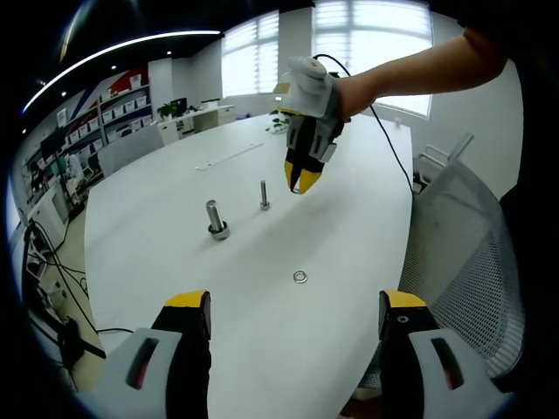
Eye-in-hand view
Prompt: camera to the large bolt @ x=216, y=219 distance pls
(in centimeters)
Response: Roughly 27.2 centimeters from the viewpoint.

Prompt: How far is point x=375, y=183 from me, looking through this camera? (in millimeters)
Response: Approximately 451 millimeters.

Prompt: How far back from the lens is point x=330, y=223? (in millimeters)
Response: Roughly 326 millimeters.

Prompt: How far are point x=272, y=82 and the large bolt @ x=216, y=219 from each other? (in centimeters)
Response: It's about 370.8 centimeters.

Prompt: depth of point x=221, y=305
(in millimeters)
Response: Somewhere near 200 millimeters.

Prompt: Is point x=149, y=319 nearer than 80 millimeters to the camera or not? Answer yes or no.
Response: no

